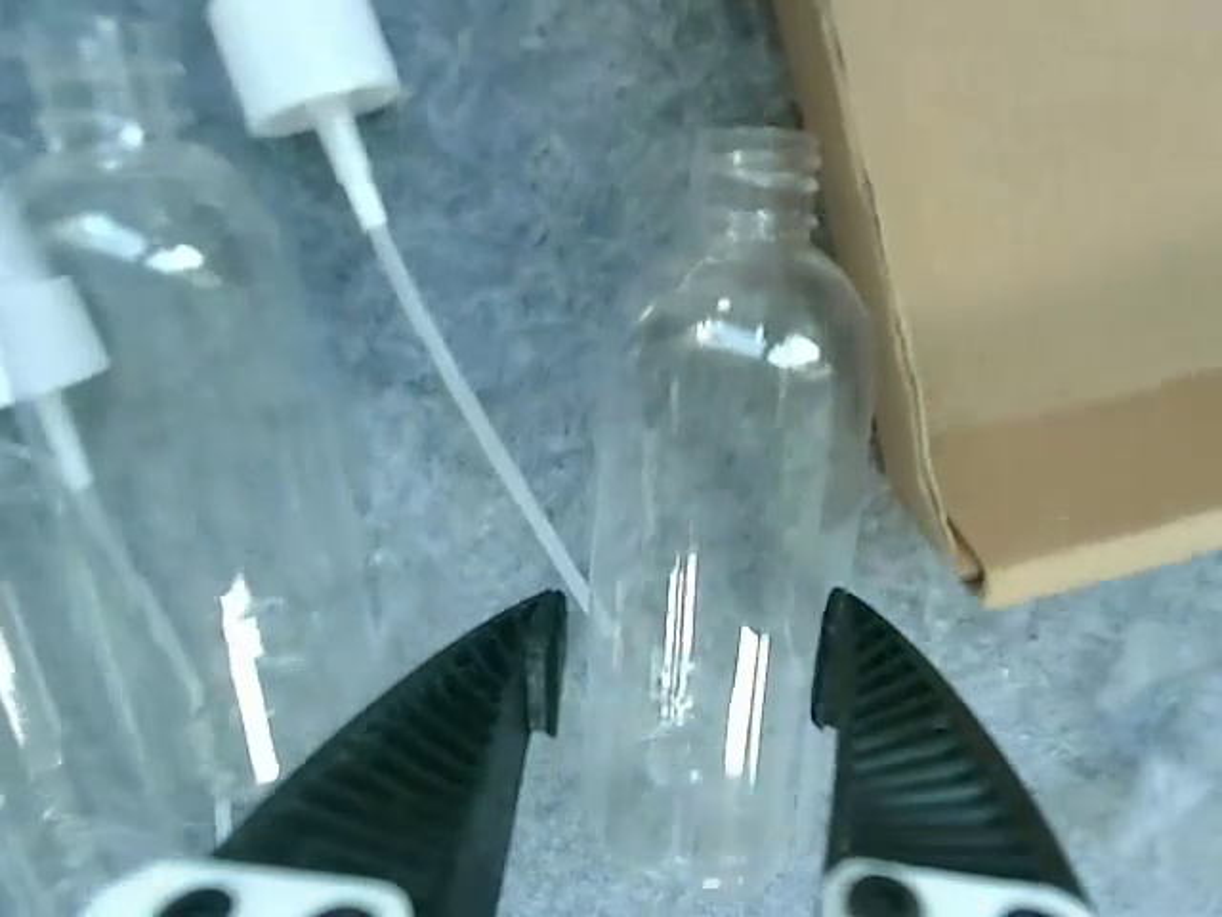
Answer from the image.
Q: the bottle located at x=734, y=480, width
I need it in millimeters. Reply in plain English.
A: Edge to edge, the bottle located at x=734, y=480 spans 50 mm.
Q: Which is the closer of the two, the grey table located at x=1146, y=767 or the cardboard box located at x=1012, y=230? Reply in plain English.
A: Between the grey table located at x=1146, y=767 and the cardboard box located at x=1012, y=230, the one that comes first in depth is the cardboard box.
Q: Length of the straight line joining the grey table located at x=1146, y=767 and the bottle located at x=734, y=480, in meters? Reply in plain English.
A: The vector from the grey table located at x=1146, y=767 to the bottle located at x=734, y=480 has a length of 0.106 m.
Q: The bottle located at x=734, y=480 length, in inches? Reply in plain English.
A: In real life, the bottle located at x=734, y=480 is about 5.9 in long.
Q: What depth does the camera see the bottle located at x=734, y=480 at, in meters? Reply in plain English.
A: The z-distance from the camera to the bottle located at x=734, y=480 is 0.158 m.
